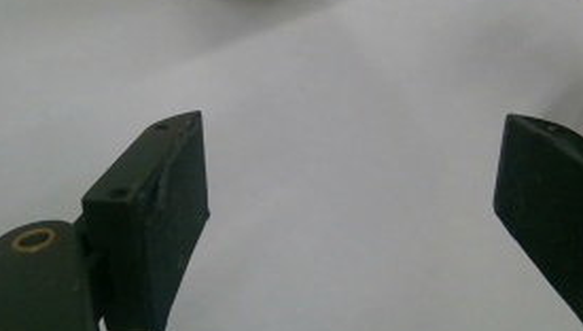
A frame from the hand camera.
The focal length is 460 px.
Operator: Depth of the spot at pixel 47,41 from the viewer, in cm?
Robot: about 18.5 centimetres
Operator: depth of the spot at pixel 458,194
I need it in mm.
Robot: about 241 millimetres
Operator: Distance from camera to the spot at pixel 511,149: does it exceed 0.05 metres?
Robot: yes
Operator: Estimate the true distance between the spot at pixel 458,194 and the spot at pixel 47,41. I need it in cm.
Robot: about 20.5 centimetres
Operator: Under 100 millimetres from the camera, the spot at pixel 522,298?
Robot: no
